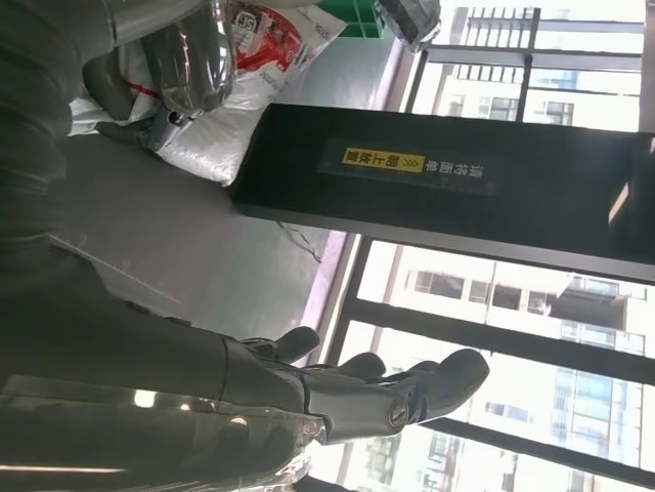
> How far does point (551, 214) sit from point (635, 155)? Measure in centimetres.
10.8
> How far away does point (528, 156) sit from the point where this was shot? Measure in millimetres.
460
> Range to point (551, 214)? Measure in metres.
0.429
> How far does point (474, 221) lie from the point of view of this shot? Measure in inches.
17.7
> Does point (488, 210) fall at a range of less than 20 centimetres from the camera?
Nope
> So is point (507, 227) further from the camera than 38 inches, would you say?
Nope
